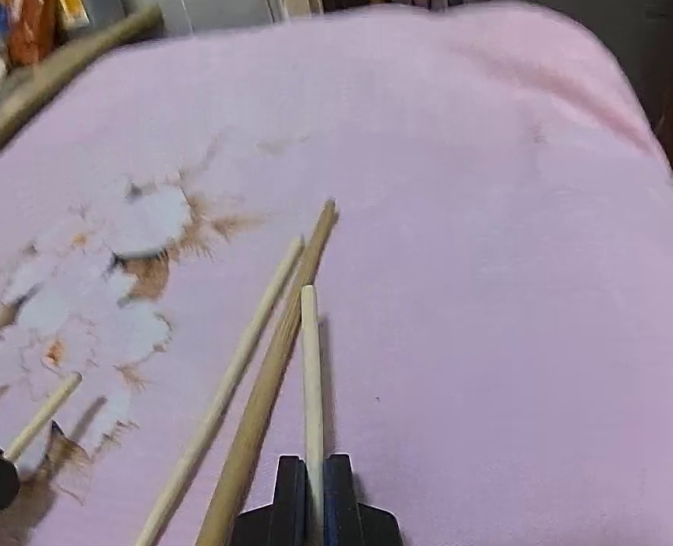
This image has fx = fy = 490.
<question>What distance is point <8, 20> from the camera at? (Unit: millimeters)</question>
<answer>About 578 millimeters.</answer>
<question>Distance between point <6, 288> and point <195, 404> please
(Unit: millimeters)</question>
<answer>Best guess: 146 millimeters.</answer>
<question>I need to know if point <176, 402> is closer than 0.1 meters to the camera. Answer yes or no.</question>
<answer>No</answer>
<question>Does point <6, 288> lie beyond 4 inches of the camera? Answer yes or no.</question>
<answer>Yes</answer>
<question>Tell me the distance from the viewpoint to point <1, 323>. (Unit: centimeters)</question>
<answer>Depth: 19.3 centimeters.</answer>
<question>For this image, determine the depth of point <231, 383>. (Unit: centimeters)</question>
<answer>15.5 centimeters or so.</answer>
